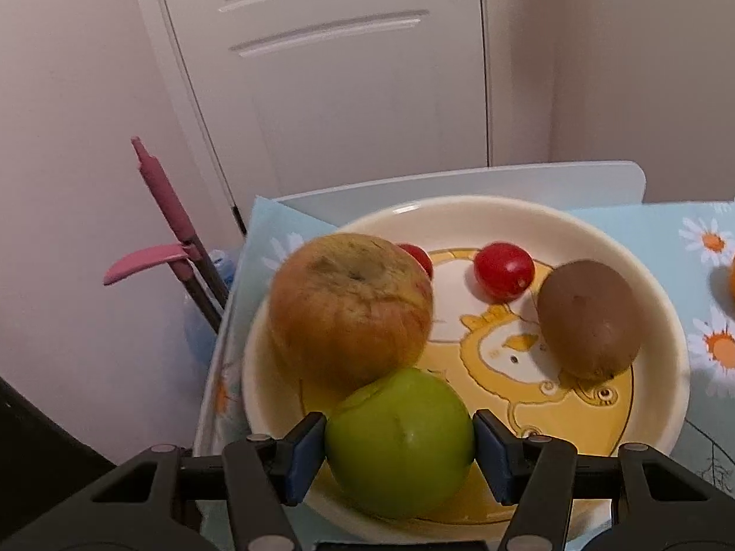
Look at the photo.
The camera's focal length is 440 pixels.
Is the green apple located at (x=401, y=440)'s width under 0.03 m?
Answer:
No
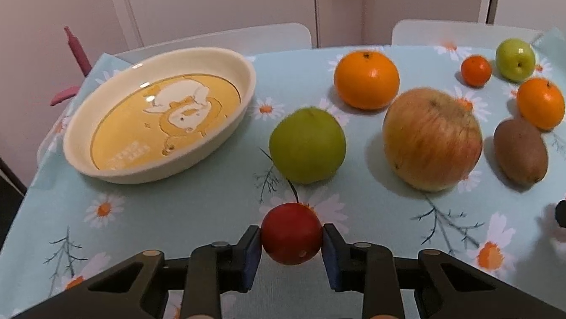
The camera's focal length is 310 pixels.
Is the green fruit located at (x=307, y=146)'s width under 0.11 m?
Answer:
Yes
